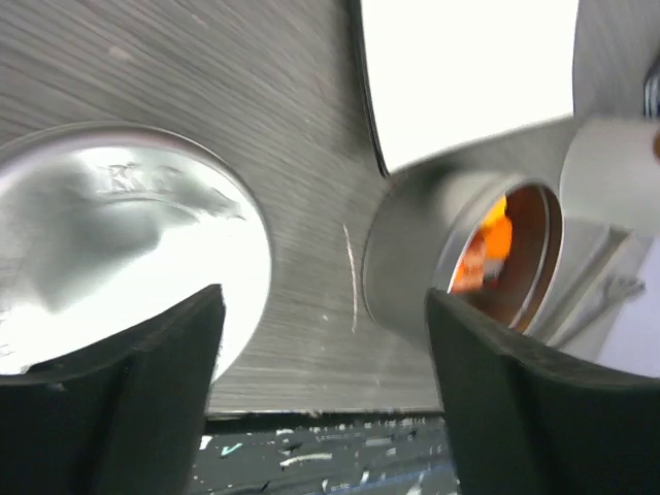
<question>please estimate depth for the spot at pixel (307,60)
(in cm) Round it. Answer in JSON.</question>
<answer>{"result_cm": 19}</answer>
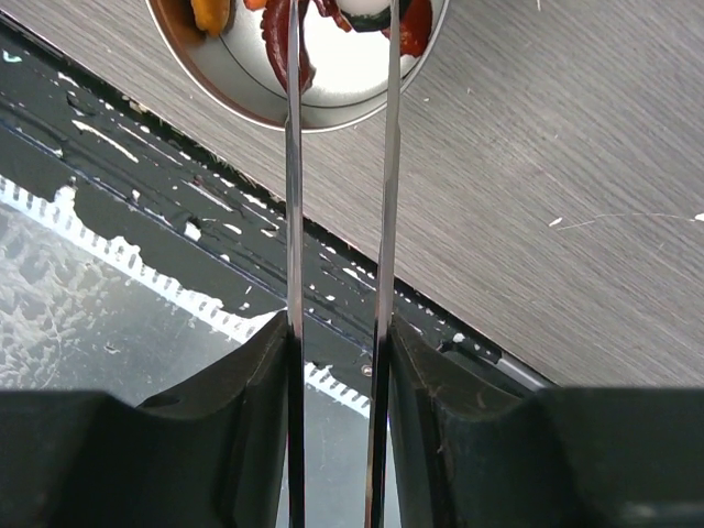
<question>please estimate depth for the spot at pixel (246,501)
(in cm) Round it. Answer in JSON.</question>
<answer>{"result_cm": 7}</answer>
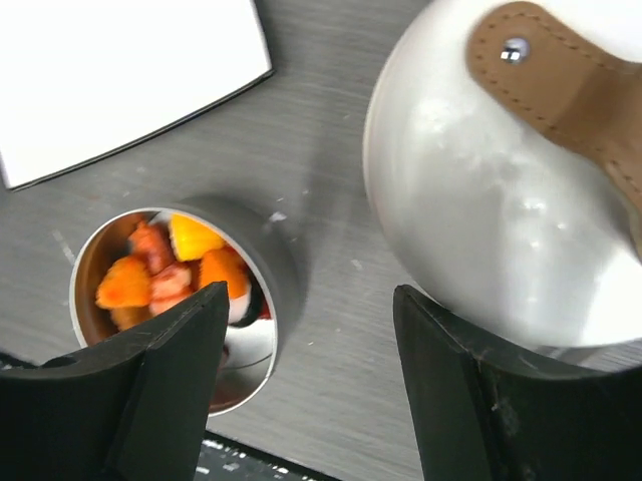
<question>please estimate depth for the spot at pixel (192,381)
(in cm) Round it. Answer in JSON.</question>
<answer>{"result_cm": 11}</answer>
